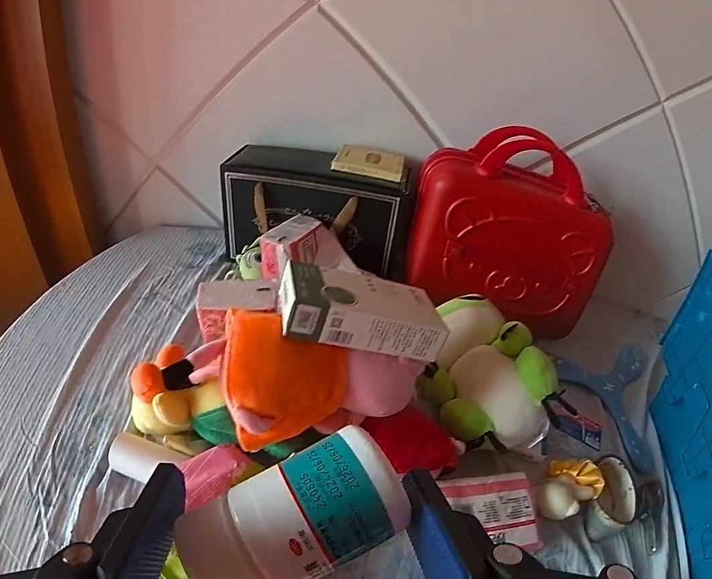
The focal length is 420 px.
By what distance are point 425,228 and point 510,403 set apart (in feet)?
0.876

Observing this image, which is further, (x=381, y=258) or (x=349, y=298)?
(x=381, y=258)

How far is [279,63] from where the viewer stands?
1.954ft

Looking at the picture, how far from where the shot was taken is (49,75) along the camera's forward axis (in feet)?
1.601

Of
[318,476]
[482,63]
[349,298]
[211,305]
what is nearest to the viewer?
[318,476]

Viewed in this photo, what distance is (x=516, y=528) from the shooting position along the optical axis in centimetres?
34.1

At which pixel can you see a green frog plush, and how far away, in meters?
(492,369), 0.439 meters

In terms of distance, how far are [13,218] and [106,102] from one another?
0.294 metres

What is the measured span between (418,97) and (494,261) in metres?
0.287

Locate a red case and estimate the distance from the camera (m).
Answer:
[509, 240], 0.546 m

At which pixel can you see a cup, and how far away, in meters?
(613,497), 0.416 meters

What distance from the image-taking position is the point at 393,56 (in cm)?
58.0

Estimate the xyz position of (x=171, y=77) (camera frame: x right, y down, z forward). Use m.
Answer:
(-0.297, -0.388, 0.606)

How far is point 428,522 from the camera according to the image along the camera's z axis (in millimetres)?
84

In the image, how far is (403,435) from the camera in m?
0.369

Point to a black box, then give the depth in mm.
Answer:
(317, 207), 601 mm

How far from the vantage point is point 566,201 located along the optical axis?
523 millimetres

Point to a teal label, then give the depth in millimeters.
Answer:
(339, 496), 89 millimeters

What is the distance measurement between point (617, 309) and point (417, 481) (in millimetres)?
874

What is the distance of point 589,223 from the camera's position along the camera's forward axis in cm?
51.3

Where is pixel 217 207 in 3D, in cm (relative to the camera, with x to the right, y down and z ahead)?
(-26.3, -16.6, 76.9)

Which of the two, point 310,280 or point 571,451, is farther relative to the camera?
point 571,451
